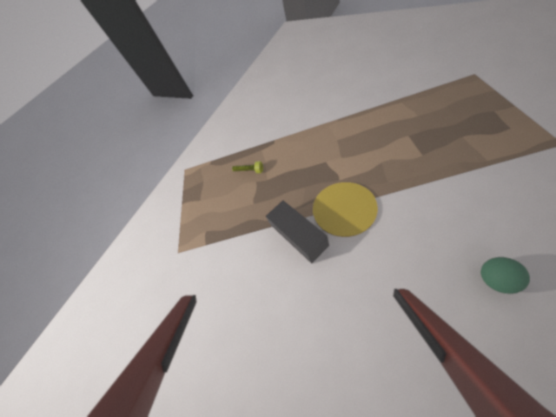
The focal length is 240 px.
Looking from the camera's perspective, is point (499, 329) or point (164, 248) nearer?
point (499, 329)

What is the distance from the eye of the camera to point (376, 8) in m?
2.059

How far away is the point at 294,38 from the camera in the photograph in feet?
2.370

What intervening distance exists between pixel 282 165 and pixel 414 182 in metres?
0.228

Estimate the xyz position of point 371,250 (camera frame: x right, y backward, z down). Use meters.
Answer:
(0.132, -0.335, 0.059)

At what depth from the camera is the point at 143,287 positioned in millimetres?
402

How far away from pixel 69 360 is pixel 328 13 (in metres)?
2.774

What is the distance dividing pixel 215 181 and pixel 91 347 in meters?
0.338

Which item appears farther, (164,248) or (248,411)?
(164,248)

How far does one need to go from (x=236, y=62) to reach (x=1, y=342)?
2.512m

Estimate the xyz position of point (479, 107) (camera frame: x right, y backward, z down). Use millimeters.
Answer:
(349, -413, -176)

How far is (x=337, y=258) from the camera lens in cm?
34.2

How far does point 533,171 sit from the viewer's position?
0.333 metres

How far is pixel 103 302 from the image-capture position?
15.99 inches

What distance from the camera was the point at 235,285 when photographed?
1.183 feet

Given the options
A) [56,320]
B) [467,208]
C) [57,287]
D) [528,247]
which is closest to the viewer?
[528,247]

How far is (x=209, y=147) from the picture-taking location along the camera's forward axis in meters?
0.553
